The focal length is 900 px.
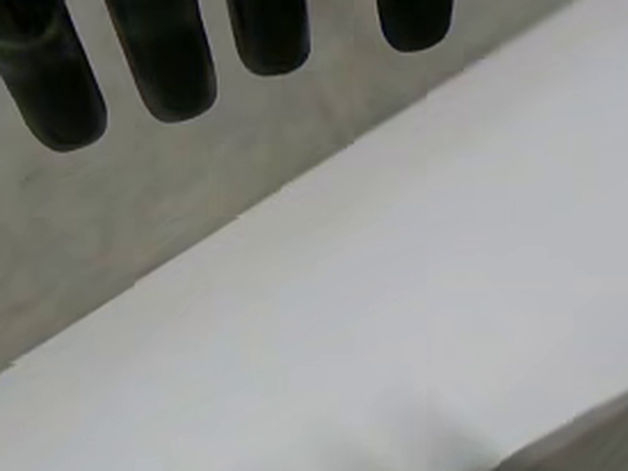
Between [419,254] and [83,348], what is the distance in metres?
0.250

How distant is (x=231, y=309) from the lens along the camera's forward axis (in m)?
0.545

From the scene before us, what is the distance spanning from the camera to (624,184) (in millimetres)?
438

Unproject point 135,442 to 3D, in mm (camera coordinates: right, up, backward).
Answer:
(-89, -105, -458)

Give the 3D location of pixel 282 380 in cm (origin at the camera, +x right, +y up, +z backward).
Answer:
(-1.5, -7.1, -43.8)

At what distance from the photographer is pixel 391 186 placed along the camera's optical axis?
59.3 cm

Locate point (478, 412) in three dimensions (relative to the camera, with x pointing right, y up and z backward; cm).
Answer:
(6.3, -6.8, -33.5)

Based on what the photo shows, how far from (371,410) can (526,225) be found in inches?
5.49

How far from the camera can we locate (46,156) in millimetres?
645

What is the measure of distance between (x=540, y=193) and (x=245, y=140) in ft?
0.899

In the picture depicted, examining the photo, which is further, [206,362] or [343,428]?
[206,362]

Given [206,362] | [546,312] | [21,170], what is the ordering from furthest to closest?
1. [21,170]
2. [206,362]
3. [546,312]

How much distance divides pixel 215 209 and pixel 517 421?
40.4cm

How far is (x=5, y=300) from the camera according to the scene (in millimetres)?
649

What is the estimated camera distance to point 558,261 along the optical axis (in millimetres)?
404

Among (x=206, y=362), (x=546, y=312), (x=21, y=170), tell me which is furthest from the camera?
(x=21, y=170)

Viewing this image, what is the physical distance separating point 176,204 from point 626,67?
329mm

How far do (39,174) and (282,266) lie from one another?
0.635ft

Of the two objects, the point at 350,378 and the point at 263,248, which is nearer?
the point at 350,378

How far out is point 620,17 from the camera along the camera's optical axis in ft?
2.174

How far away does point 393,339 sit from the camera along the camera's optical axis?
1.378 ft

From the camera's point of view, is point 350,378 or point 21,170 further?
point 21,170

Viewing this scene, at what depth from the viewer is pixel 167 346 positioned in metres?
0.544
